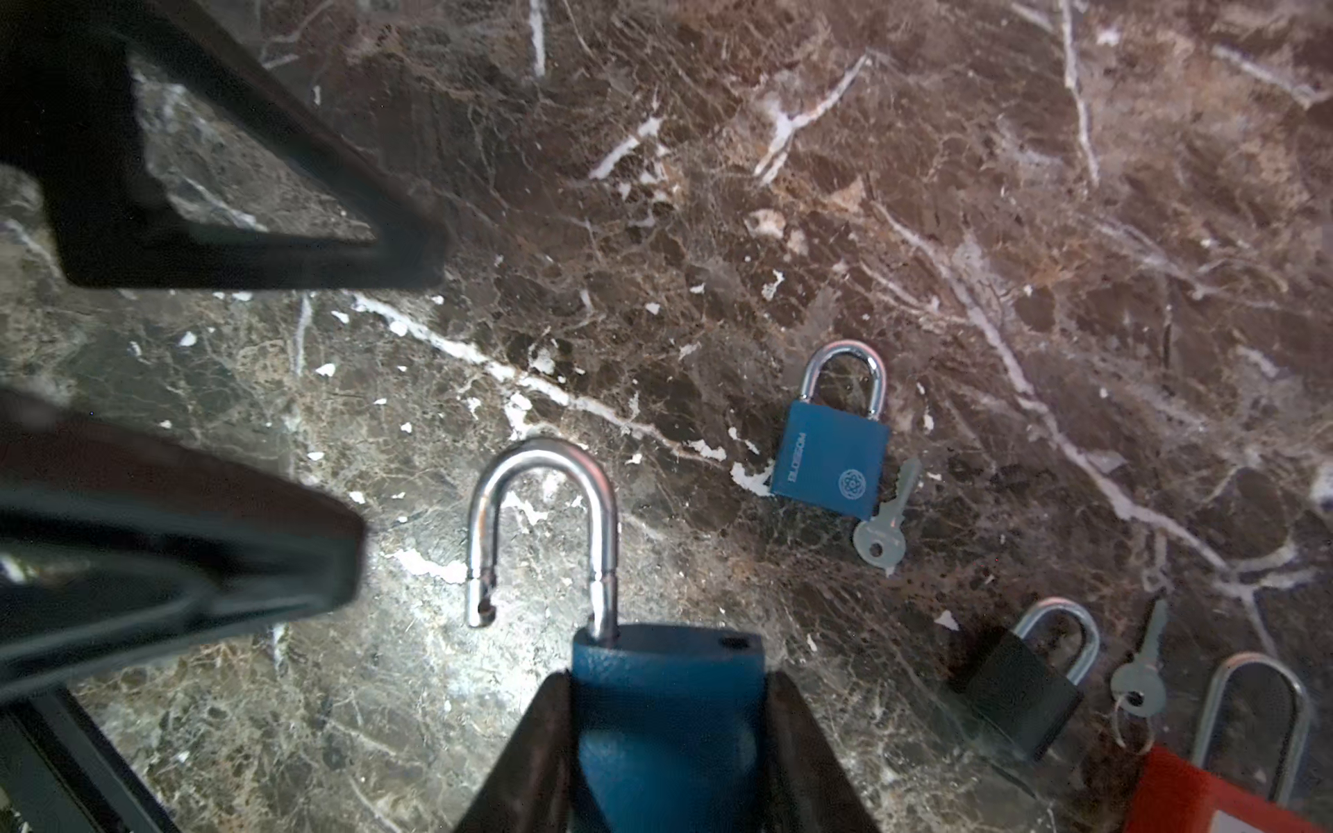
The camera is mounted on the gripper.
Q1. After applying np.flipud to the image, which would appear higher, the red padlock @ (1187, 800) or the silver key @ (882, 545)?
A1. the red padlock

Q2. For someone facing the lens head-on, which arm, right or left, would have to reach across their body to touch the silver key @ (882, 545)?
A2. right

Q3. Scanning the photo from top to bottom, which of the red padlock @ (1187, 800) or the small blue padlock @ (830, 455) would you reach last?
A3. the red padlock

Q4. Split the photo with one vertical cut so the small blue padlock @ (830, 455) and the red padlock @ (1187, 800) land in different parts: is the small blue padlock @ (830, 455) in the left or right part?
A4. left

Q5. After mirroring the image top-to-bottom, which would appear higher, the silver key @ (882, 545) or the black padlock @ (1020, 695)?
A5. the black padlock

Q6. If the silver key @ (882, 545) and the red padlock @ (1187, 800) got mixed up and traded places, where would the red padlock @ (1187, 800) sit relative to the silver key @ (882, 545) afterward, right or left?
A6. left

